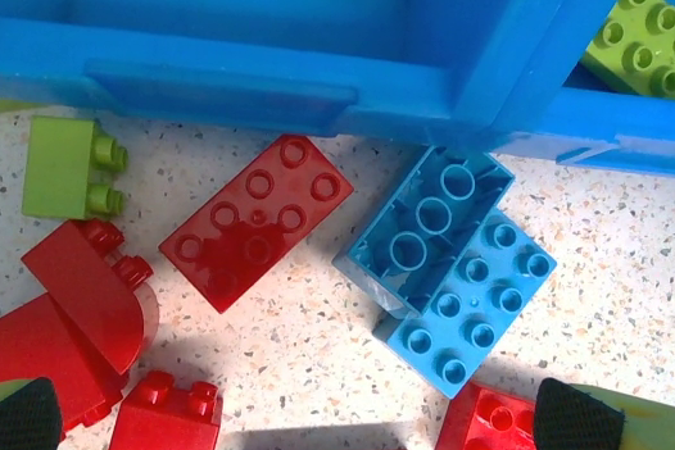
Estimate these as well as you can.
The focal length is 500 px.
Sideways adjustment for the lime brick at (x=75, y=160) in mm? Positive means left.
70
Sideways adjustment for the small blue brick at (x=502, y=267) in mm? Count left as positive.
-73
Sideways adjustment for the red lego at (x=245, y=228) in mm? Positive means left.
18
